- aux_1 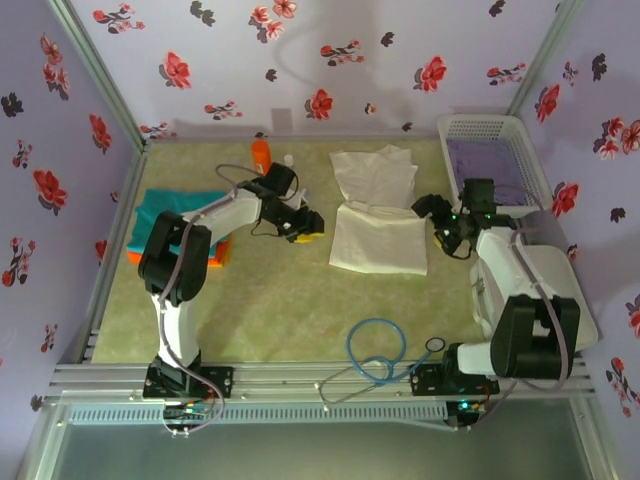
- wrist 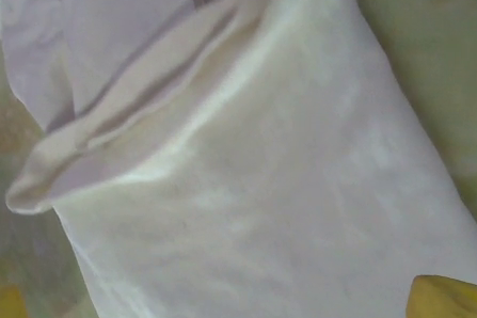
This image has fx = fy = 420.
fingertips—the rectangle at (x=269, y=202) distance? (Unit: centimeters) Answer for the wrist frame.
12.4
